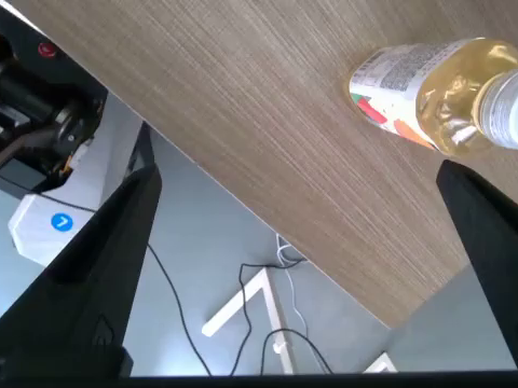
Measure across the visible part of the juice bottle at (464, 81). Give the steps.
Real size ≈ 6.6 cm
Endpoints: (462, 40), (468, 153)
Size in pixels = √((468 - 462)² + (153 - 40)²) = 113 px
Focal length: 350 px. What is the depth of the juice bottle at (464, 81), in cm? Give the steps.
Distance = focal length × real size / size in pixels = 350 × 6.6 / 113 = 20.4 cm
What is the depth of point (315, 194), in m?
0.36
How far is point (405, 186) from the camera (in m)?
0.38
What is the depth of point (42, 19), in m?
0.27
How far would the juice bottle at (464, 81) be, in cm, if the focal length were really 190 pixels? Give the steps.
Distance = focal length × real size / size in pixels = 190 × 6.6 / 113 = 11.1 cm
